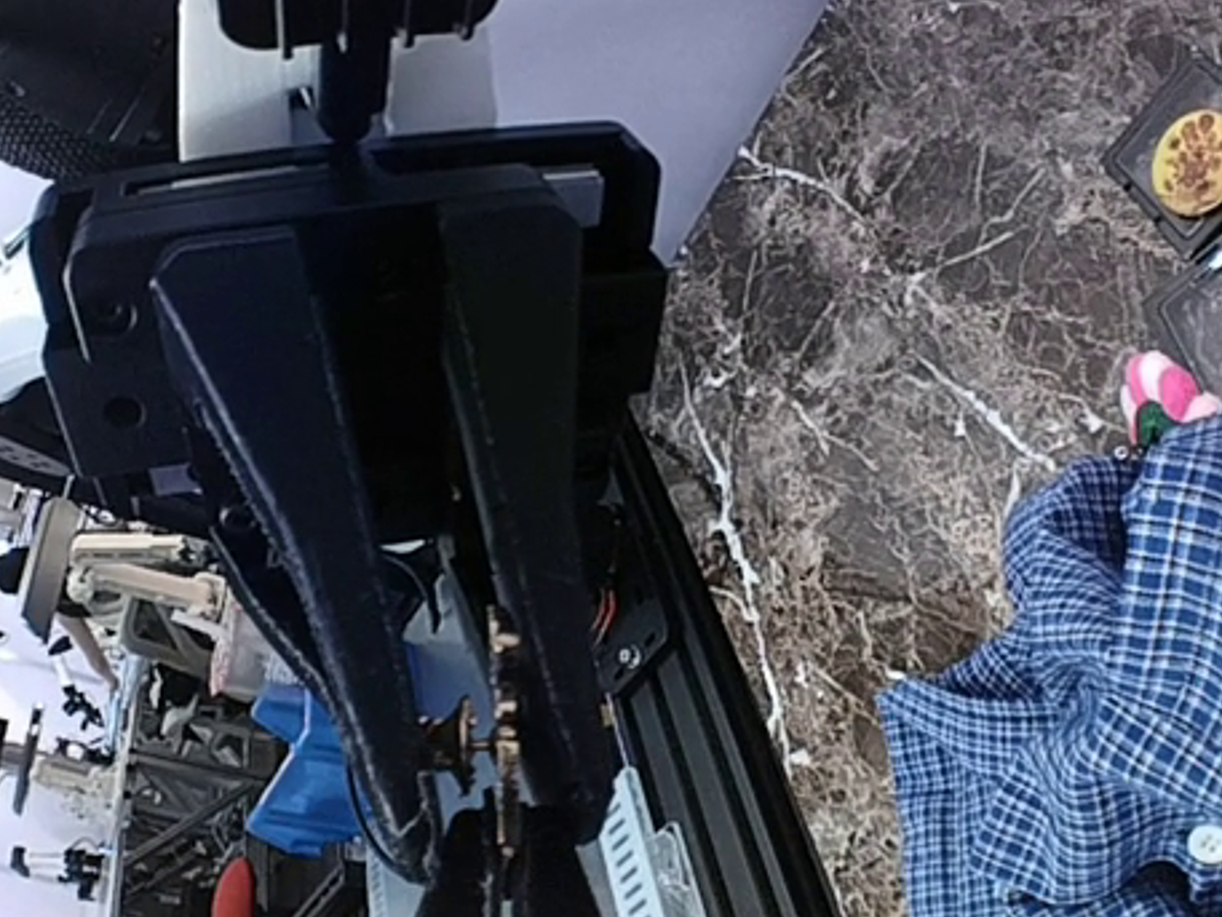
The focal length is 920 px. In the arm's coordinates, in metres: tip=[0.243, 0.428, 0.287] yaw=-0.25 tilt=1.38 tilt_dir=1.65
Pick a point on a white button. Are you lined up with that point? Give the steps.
White button: pixel (1201, 843)
Spot straight below the gripper: (1170, 856)
Gap right in the image ≈ 0.010 m
Gap up in the image ≈ 0.000 m
Image right, in the arm's axes = (cos(yaw), sin(yaw)) = (cos(-0.25), sin(-0.25)) = (0.969, -0.247)
Image up, in the arm's axes = (-sin(yaw), cos(yaw)) = (0.247, 0.969)
Move = gap right × image right + gap up × image up = 0.010 × (0.969, -0.247) + 0.000 × (0.247, 0.969) = (0.010, -0.002) m
Target = tip + move = (0.243, 0.428) + (0.010, -0.002) = (0.253, 0.426) m
Distance to move = √(0.010² + (-0.002)²) = 0.010 m
Lined up (within 0.02 m)? 0.010 < 0.02, so yes
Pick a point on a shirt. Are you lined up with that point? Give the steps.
Shirt: pixel (1140, 790)
Spot straight below the gripper: (1170, 856)
Gap right in the image ≈ 0.014 m (as if seen from straight overhead; perspective puts the point's pixel left of the landing spot)
Gap up in the image ≈ 0.012 m
Image right, in the arm's axes = (cos(yaw), sin(yaw)) = (cos(-0.25), sin(-0.25)) = (0.969, -0.247)
Image up, in the arm's axes = (-sin(yaw), cos(yaw)) = (0.247, 0.969)
Move = gap right × image right + gap up × image up = 0.014 × (0.969, -0.247) + 0.012 × (0.247, 0.969) = (0.017, 0.008) m
Target = tip + move = (0.243, 0.428) + (0.017, 0.008) = (0.260, 0.436) m
Distance to move = √(0.017² + 0.008²) = 0.019 m
Lined up (within 0.02 m)? 0.019 < 0.02, so yes
